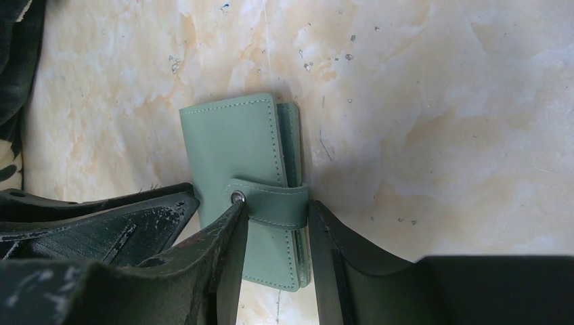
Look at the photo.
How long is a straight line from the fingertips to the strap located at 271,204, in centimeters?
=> 0.5 cm
